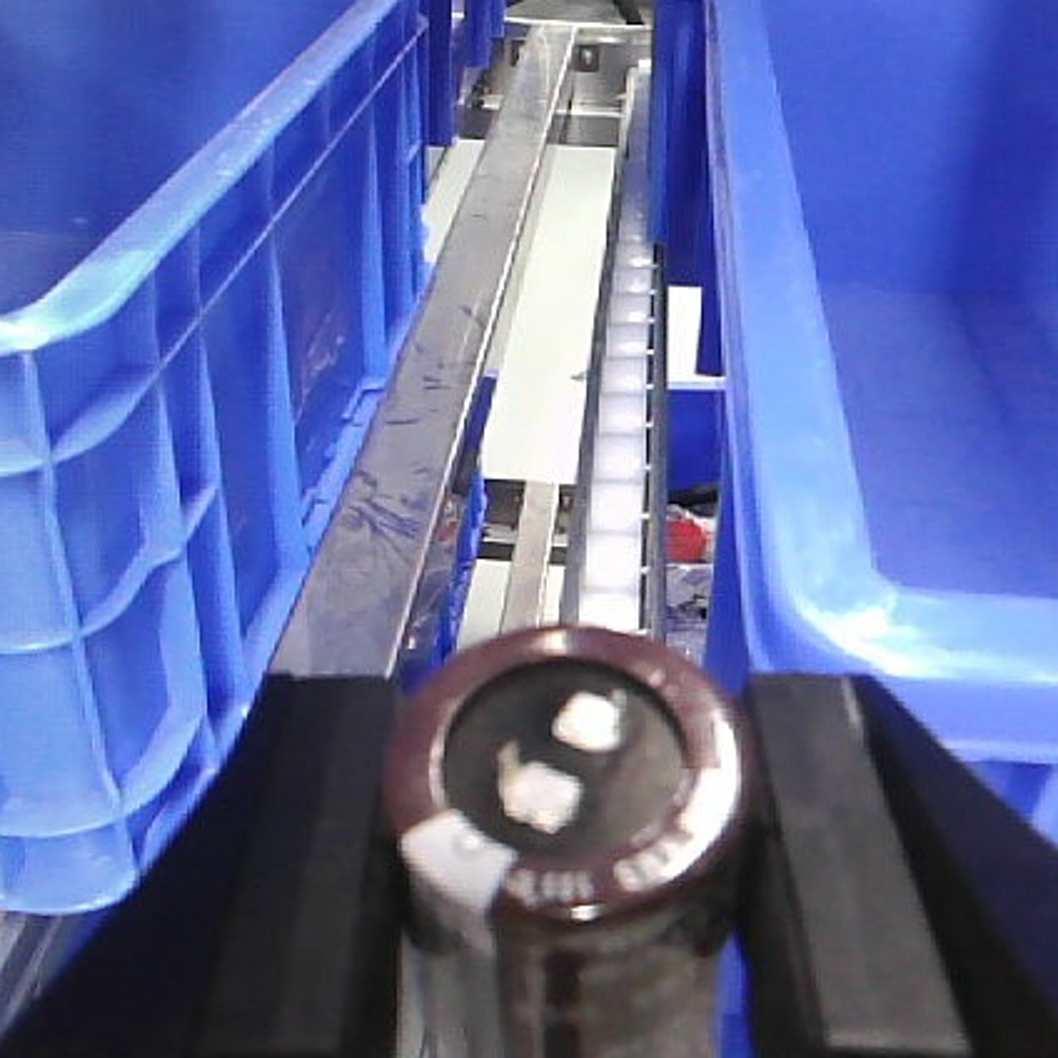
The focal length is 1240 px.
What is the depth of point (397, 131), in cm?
51.1
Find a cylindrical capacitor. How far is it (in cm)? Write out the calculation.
Position in the image: (562, 787)
Endpoints: (400, 848), (737, 848)
Size in the image = 737 - 400 = 337 px
Physical size: about 2.4 cm
Distance = focal length * physical size / size in the image = 1240 * 2.4 / 337 = 8.8 cm
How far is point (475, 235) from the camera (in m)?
0.658
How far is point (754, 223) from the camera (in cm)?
27.7
